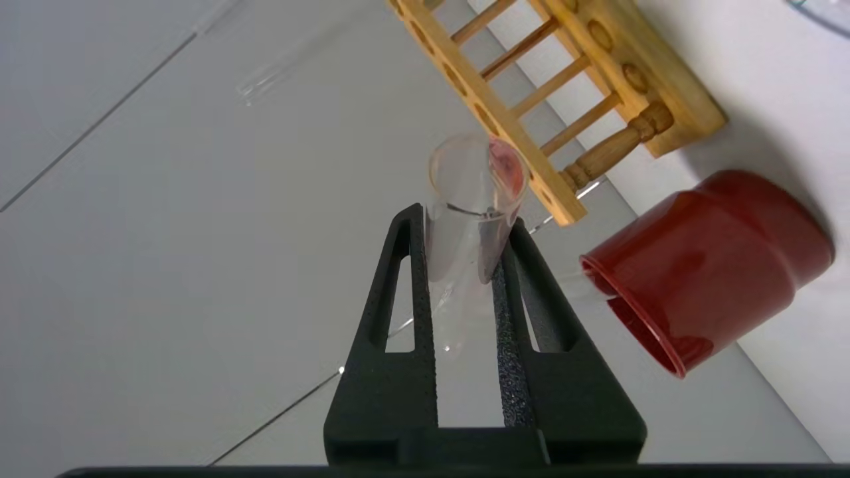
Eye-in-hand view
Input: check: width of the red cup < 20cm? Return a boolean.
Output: True
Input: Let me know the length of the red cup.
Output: Maybe 11.4cm.
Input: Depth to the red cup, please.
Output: Around 20.5cm.
